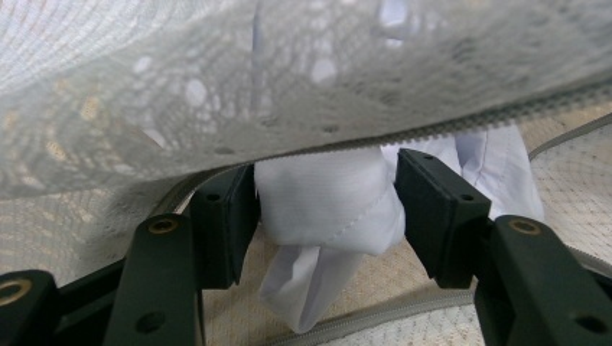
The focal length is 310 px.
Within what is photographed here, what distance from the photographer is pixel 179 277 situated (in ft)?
0.185

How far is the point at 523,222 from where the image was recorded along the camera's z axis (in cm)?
7.2

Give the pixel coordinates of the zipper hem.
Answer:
(462,123)

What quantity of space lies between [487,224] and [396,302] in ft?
0.213

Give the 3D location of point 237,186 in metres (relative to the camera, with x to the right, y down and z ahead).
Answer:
(-0.018, 0.004, 0.083)

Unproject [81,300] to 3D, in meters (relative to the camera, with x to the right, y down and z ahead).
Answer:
(-0.047, 0.027, 0.065)

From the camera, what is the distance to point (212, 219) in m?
0.076

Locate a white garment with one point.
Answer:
(328,206)

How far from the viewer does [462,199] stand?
0.075 meters

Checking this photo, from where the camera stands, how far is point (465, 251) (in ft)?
0.249

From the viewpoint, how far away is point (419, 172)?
91 mm

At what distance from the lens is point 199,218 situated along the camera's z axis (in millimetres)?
76

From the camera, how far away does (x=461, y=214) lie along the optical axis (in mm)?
74
